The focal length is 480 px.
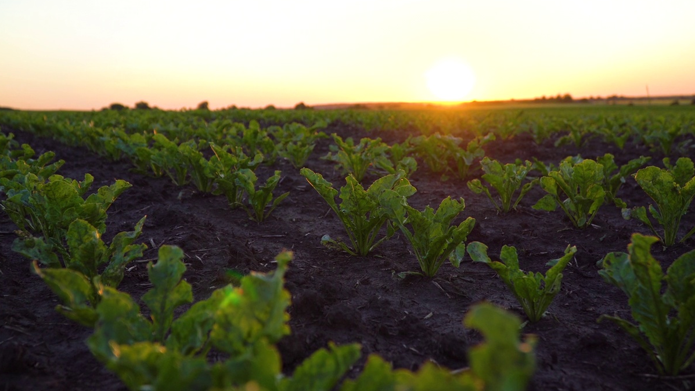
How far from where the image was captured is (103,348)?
4.29ft

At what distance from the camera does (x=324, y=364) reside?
4.14 ft

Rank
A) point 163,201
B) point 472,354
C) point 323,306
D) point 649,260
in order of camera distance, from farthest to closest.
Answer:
point 163,201 → point 323,306 → point 649,260 → point 472,354

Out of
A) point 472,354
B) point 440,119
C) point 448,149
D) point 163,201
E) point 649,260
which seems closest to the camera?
point 472,354

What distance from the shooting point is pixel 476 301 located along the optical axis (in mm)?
2668

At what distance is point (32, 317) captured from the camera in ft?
7.69

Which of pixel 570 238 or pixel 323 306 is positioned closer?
pixel 323 306

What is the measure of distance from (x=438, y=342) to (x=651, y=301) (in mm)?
864

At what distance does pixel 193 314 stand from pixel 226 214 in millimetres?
2722

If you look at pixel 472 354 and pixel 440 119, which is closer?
pixel 472 354

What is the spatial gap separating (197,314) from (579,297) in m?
2.20

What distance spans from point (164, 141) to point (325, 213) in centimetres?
173

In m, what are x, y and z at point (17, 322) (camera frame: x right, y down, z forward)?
(-1.58, 0.61, 2.27)

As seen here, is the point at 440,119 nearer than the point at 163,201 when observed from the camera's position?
No

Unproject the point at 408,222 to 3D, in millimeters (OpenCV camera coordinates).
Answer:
(356, 158, 2782)

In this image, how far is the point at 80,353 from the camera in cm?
207

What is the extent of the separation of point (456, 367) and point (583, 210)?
2.37 metres

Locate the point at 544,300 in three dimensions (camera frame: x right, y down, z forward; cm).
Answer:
(96, 51, 232)

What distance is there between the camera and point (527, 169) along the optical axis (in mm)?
4249

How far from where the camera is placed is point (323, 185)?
3038 mm

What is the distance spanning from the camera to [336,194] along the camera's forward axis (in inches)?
122

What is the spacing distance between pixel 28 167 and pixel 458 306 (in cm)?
334

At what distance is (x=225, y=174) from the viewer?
4.15 meters
